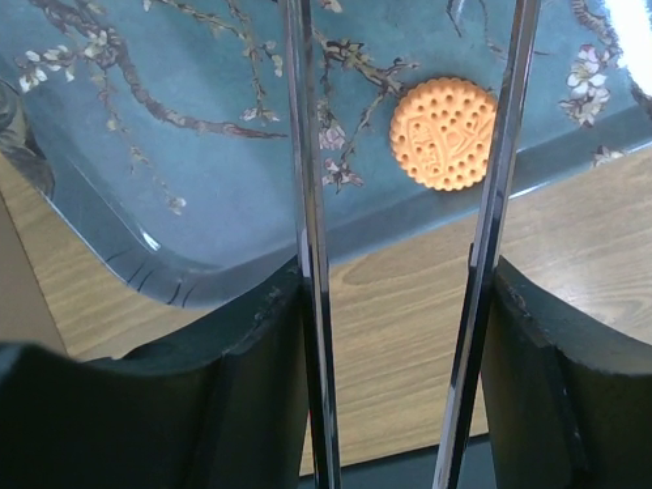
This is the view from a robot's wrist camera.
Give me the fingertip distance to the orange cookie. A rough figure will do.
3 inches
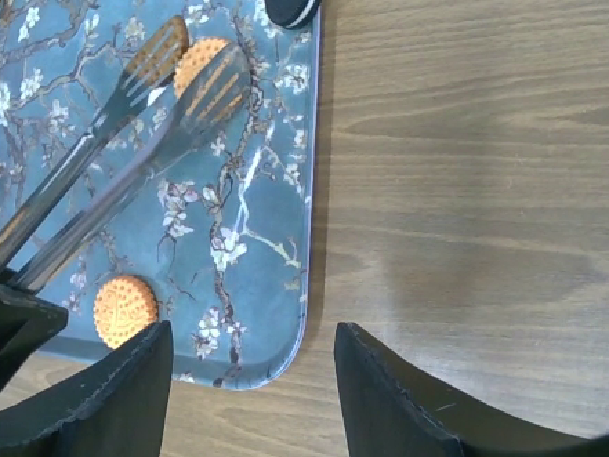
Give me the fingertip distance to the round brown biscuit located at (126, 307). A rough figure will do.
8 inches
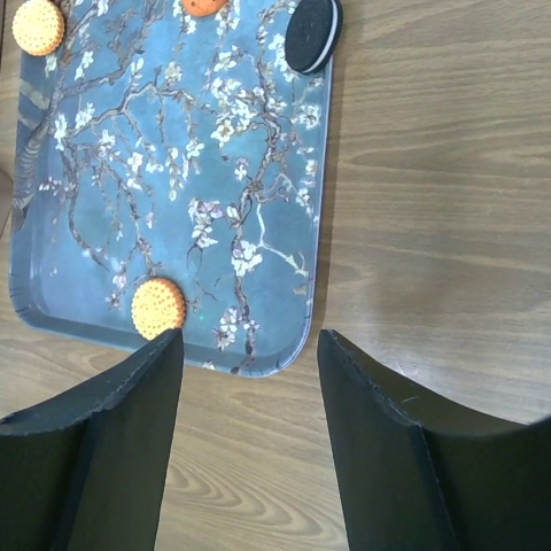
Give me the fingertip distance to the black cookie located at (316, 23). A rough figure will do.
8 inches
